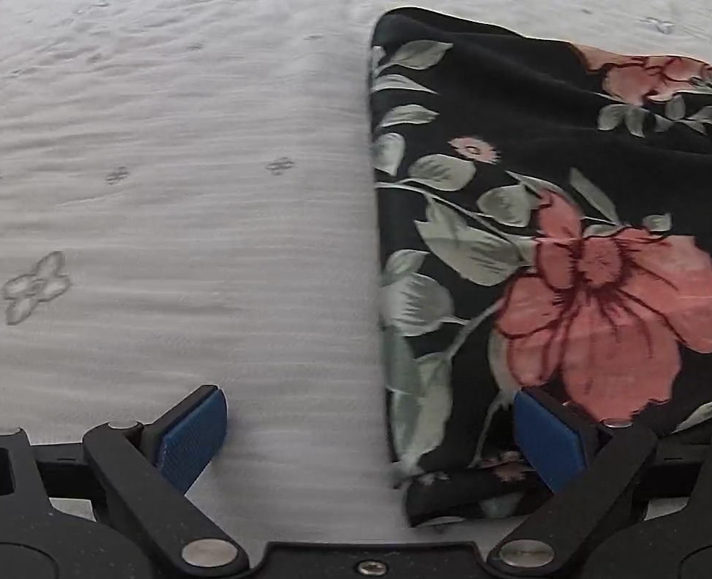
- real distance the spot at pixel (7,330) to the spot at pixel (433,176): 177 millimetres.
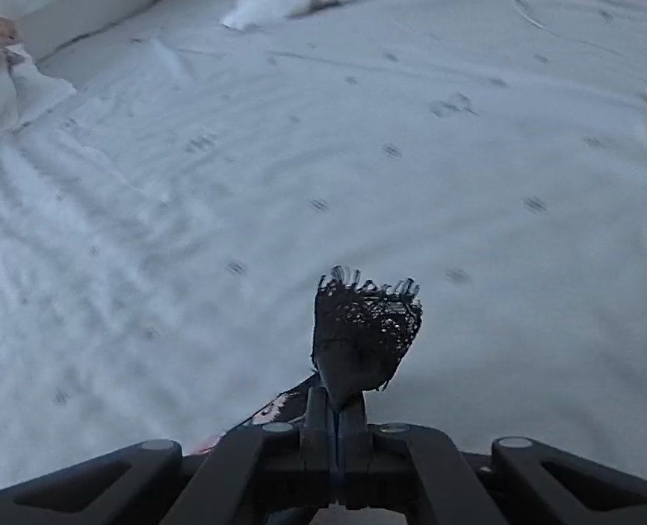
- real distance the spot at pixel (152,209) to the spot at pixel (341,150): 186 millimetres.
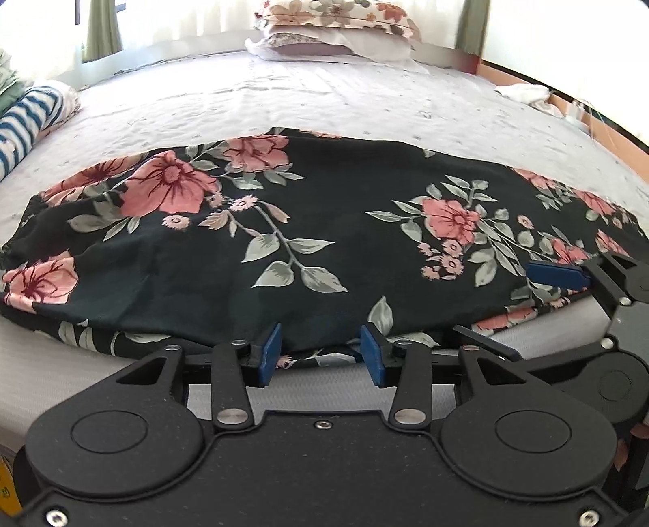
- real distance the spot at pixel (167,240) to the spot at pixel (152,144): 254 millimetres.
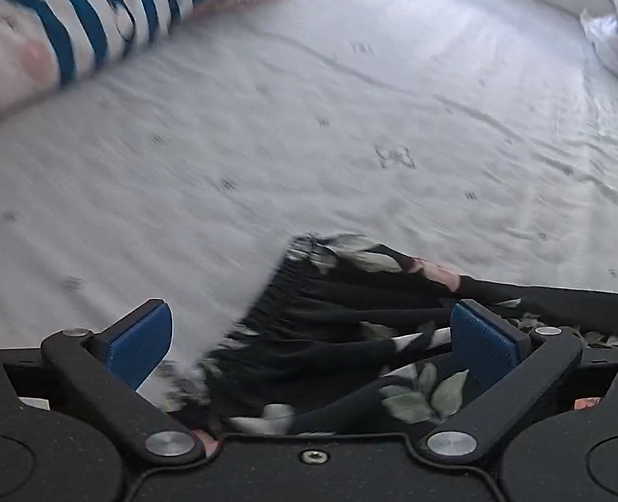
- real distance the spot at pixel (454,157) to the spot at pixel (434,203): 90 millimetres.
